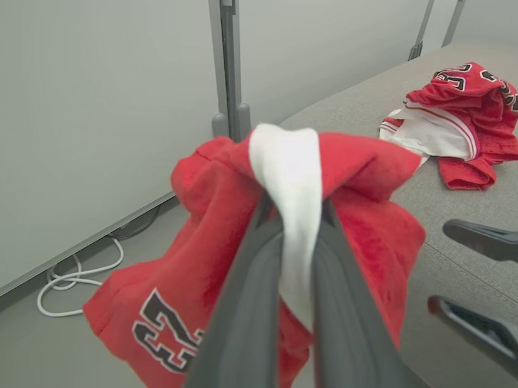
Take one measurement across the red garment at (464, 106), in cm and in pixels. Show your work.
Real size ≈ 15.6 cm
Endpoints: (445, 69), (495, 164)
Apparent size = sqrt((495 - 445)^2 + (164 - 69)^2) = 107 px
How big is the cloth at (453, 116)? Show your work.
Real size ≈ 17.0 cm
Endpoints: (417, 90), (512, 159)
Apparent size = sqrt((512 - 417)^2 + (159 - 90)^2) = 117 px
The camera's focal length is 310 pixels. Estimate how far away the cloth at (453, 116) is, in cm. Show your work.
Depth = focal length * real size / apparent size = 310 * 17.0 / 117 = 45.0 cm
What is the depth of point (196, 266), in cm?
10.4
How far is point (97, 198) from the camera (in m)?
0.628
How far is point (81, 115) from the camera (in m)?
0.533
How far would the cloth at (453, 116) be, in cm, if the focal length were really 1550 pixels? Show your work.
Depth = focal length * real size / apparent size = 1550 * 17.0 / 117 = 225.2 cm
